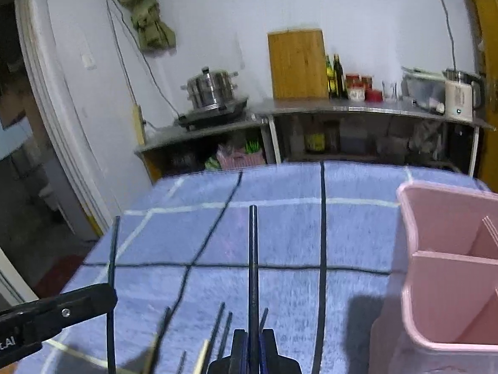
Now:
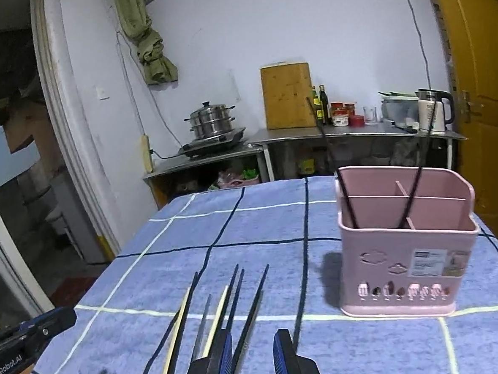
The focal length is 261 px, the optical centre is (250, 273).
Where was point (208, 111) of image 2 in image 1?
[207, 78]
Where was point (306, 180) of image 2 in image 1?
[322, 166]
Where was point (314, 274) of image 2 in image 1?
[333, 336]
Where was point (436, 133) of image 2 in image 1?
[462, 119]
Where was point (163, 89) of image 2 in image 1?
[159, 56]
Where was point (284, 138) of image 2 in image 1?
[293, 111]
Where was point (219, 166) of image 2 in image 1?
[219, 139]
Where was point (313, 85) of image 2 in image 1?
[326, 53]
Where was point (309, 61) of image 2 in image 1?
[322, 29]
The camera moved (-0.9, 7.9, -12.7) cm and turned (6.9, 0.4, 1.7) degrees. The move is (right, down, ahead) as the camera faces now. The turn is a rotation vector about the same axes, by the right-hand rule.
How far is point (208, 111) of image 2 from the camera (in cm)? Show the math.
In image 1: (207, 78)
Lens distortion: too large to triangulate
Depth ~ 124.1 cm
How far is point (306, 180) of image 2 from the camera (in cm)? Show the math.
In image 1: (322, 166)
Lens distortion: too large to triangulate
Depth ~ 60.1 cm
